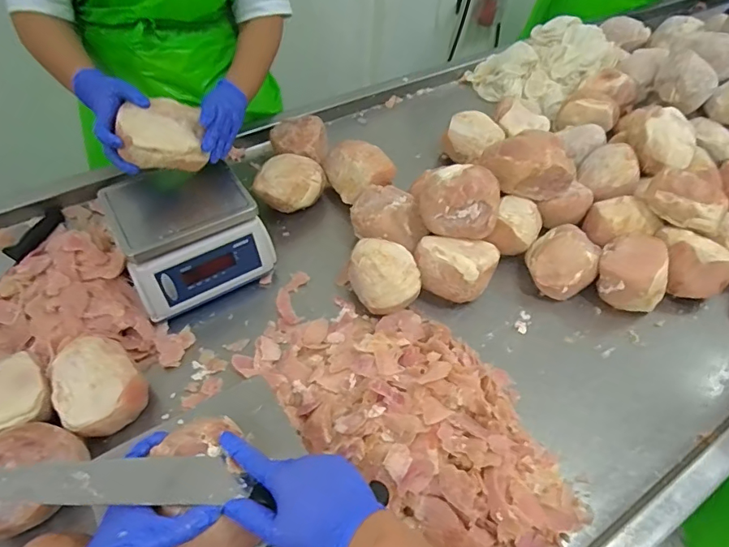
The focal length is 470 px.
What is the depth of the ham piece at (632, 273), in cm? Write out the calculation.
Edges: (632, 233), (632, 312)
Real span: about 13.7 cm
Apparent span = 312 - 233 = 79 px
Depth = focal length * real span / apparent span = 470 * 13.7 / 79 = 81.5 cm
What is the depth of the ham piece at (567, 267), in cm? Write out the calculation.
Edges: (540, 293), (597, 246)
Real span: about 13.4 cm
Apparent span = sqrt((597 - 540)^2 + (293 - 246)^2) = 74 px
Depth = focal length * real span / apparent span = 470 * 13.4 / 74 = 85.1 cm
